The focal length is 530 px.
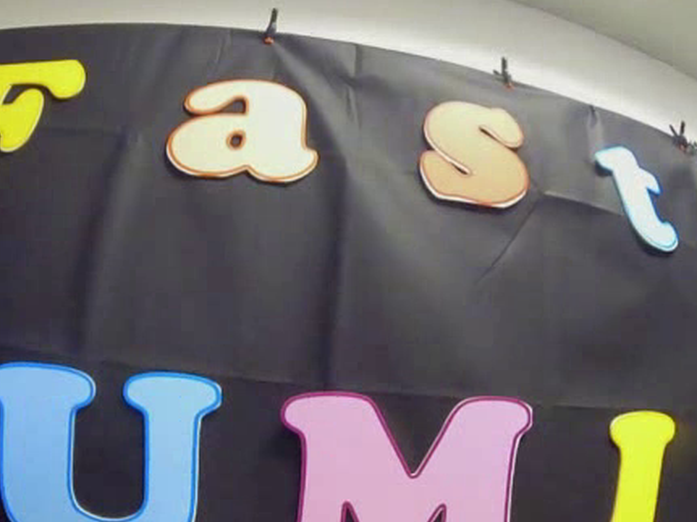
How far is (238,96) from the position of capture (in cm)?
82.7

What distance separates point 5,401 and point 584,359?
854mm

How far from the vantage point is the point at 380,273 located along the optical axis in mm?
741

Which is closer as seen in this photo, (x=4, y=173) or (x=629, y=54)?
(x=4, y=173)

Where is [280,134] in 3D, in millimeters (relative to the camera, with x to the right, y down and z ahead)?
(-105, -233, 806)

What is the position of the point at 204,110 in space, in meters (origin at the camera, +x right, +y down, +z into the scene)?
(-0.232, -0.293, 0.810)

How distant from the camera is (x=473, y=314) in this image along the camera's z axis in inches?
29.08

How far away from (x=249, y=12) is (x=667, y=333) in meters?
1.103

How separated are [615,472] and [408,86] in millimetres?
822

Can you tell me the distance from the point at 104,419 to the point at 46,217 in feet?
1.168

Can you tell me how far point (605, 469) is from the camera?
2.201ft

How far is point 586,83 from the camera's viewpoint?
111.4cm

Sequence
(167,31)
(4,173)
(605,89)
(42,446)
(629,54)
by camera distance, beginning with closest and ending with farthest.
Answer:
1. (42,446)
2. (4,173)
3. (167,31)
4. (605,89)
5. (629,54)

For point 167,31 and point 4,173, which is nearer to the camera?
point 4,173

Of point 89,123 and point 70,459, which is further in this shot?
point 89,123

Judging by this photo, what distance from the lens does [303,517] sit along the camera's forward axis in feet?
1.964

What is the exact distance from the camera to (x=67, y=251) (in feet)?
2.202

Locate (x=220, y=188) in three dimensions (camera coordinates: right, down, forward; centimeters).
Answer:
(-18.9, -12.9, 75.9)

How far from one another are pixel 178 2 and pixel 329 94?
0.522m

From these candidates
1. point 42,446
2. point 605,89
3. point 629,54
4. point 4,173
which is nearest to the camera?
point 42,446

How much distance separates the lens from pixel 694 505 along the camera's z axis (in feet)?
2.197

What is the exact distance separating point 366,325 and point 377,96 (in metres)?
0.469

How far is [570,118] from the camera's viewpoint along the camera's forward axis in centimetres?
93.3
